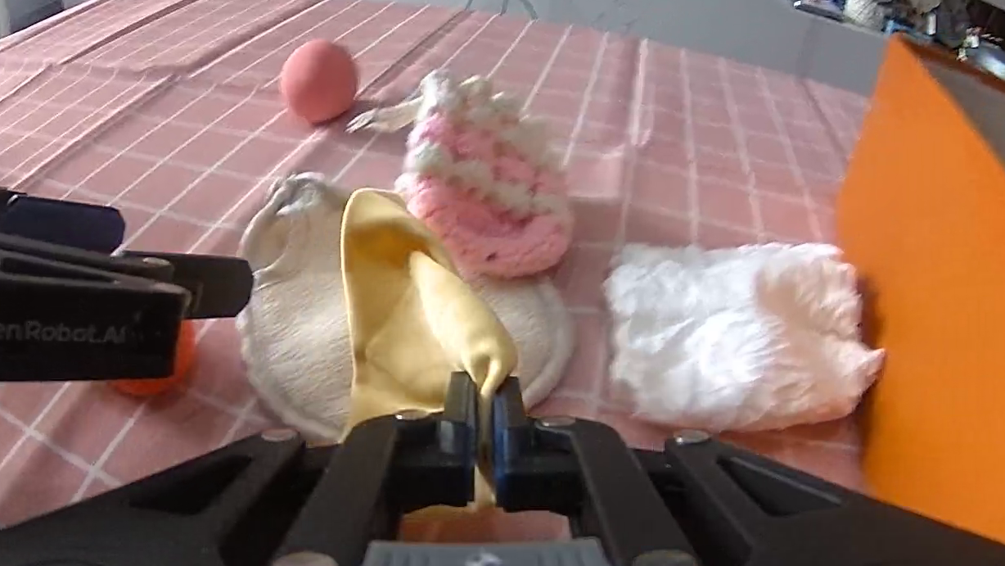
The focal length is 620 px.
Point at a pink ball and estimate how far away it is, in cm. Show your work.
Position in the image: (319, 92)
Endpoints: (282, 100), (356, 63)
Apparent size = √((356 - 282)² + (100 - 63)²) = 83 px
True size ≈ 5.2 cm
Distance = focal length · true size / apparent size = 620 · 5.2 / 83 = 38.8 cm
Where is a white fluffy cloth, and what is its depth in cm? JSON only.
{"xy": [735, 333], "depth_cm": 21.0}
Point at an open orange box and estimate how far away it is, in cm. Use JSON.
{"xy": [989, 284], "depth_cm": 13.9}
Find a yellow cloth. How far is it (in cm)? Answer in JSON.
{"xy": [416, 309], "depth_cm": 16.5}
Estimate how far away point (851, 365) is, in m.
0.206
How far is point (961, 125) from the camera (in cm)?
17.6
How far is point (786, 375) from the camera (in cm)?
19.5
